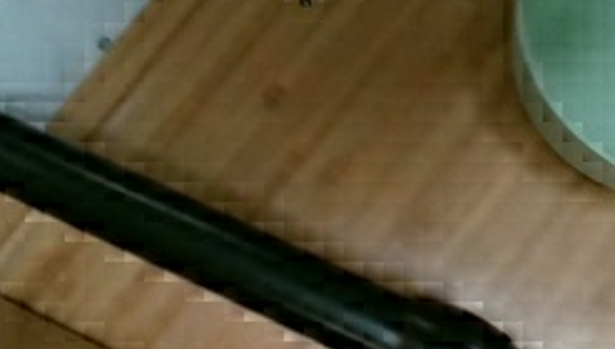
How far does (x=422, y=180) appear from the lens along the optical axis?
0.281m

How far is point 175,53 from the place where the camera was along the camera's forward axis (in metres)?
0.302

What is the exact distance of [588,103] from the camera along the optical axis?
0.897 feet

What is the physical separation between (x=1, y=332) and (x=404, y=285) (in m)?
0.133

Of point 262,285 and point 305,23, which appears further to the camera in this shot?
point 305,23

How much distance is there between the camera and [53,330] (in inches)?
10.71

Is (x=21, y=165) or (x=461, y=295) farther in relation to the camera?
(x=461, y=295)

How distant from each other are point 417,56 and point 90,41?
13.8cm

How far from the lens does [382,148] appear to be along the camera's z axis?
0.285m

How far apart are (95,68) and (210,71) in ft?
0.150

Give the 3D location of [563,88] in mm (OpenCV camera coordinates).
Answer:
(93, -31, 275)

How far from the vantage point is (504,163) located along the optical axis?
0.278m

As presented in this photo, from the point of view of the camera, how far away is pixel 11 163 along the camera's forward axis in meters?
0.227

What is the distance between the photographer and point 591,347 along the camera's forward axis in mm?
264

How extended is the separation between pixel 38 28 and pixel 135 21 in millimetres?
53

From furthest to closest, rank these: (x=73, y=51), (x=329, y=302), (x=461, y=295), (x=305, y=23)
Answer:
(x=73, y=51), (x=305, y=23), (x=461, y=295), (x=329, y=302)

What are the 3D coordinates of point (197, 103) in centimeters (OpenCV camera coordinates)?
(-4.2, -2.7, 29.7)

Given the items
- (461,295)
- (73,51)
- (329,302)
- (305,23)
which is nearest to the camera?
(329,302)

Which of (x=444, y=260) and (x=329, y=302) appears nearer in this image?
(x=329, y=302)

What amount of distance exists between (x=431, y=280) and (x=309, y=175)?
59 mm

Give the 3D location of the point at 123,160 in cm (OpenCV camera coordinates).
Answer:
(-7.0, -0.5, 29.8)

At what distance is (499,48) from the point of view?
285 mm

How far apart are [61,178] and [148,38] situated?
0.318 feet
